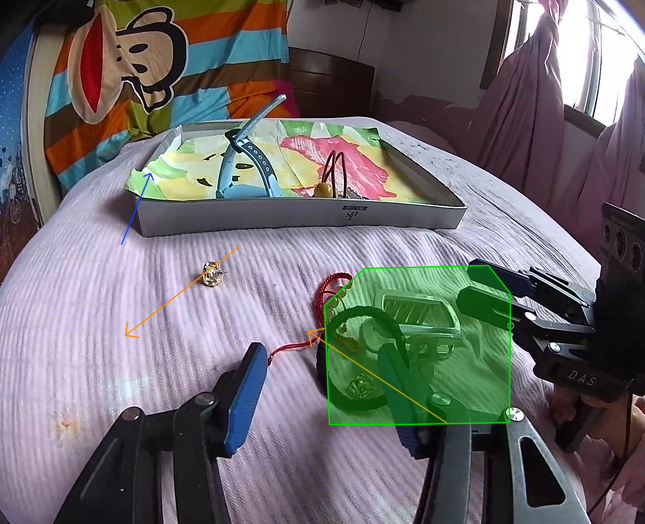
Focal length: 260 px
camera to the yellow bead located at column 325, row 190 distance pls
9.6 inches
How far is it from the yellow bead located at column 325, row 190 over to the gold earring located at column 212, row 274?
5.5 inches
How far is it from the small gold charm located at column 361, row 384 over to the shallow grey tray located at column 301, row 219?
5.4 inches
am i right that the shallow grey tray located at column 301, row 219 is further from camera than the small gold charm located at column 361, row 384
Yes
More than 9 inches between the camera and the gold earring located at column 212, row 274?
No
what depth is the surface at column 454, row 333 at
5.8 inches
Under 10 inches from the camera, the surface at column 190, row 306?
Yes
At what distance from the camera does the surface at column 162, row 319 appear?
4.6 inches
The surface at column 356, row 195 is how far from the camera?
11.4 inches
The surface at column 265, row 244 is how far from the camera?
7.5 inches
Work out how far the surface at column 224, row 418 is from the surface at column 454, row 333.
5.5 inches
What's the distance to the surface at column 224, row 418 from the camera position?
2.5 inches
